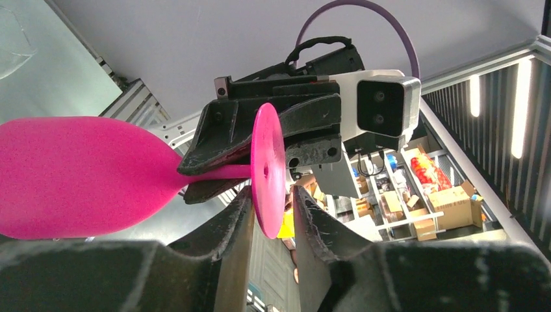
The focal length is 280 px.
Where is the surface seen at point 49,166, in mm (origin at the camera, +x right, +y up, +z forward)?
(-127, -6, 154)

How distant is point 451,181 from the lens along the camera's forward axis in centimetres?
416.0

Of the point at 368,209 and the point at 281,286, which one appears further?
the point at 368,209

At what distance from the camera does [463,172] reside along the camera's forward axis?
4061mm

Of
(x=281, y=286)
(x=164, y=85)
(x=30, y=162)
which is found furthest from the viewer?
(x=281, y=286)

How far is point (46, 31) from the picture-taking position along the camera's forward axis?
53.4cm

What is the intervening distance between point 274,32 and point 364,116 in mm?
500

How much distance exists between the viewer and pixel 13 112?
439 millimetres

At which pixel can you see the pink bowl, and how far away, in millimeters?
(78, 175), 155 millimeters

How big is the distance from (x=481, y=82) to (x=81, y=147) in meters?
4.261

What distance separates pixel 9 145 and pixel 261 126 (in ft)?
0.480

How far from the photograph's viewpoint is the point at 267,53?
2.231 feet

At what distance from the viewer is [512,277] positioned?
3.1cm

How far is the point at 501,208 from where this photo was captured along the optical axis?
366.3 cm

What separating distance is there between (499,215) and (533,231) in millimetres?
375

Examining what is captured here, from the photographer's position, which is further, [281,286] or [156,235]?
[281,286]

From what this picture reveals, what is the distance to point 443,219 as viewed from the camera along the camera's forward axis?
3828 millimetres

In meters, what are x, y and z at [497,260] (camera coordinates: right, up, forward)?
(0.026, -0.012, 0.033)
